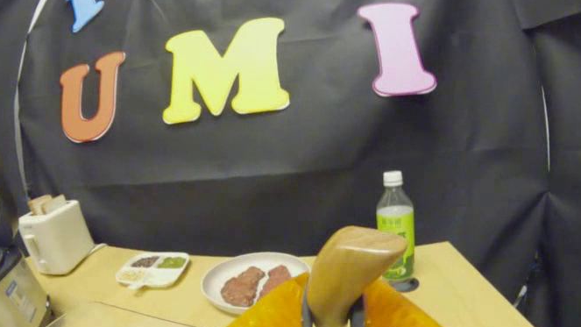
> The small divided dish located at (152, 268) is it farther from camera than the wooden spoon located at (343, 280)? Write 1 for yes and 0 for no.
1
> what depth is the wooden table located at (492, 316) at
26.7 centimeters.
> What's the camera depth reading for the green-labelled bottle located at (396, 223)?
40.7 centimeters.
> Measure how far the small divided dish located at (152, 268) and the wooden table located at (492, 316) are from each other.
64.3 centimeters.
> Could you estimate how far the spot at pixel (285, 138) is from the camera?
69.2 centimeters.
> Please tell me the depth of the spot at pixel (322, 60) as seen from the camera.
67.3 centimeters.
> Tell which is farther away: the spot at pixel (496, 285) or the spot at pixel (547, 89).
The spot at pixel (496, 285).
